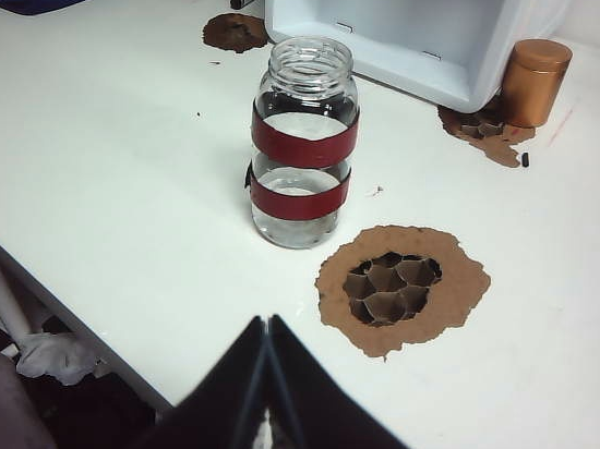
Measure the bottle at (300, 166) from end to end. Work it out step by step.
True span ~ 13.5 cm
Edges: (293, 248), (312, 37)
Span in the image = sqrt((312 - 293)**2 + (248 - 37)**2) = 212 px
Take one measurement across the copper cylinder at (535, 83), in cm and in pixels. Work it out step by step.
True span ~ 4.6 cm
Edges: (505, 73), (557, 91)
Span in the image = sqrt((557 - 505)**2 + (91 - 73)**2) = 55 px
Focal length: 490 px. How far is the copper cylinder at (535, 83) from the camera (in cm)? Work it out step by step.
Distance from the camera = focal length * true span / span in the image = 490 * 4.6 / 55 = 41.0 cm
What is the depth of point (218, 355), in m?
0.28
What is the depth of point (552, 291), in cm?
32.0
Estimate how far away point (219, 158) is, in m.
0.41
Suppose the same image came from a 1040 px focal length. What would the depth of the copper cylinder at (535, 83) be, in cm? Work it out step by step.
Distance from the camera = focal length * true span / span in the image = 1040 * 4.6 / 55 = 87.0 cm
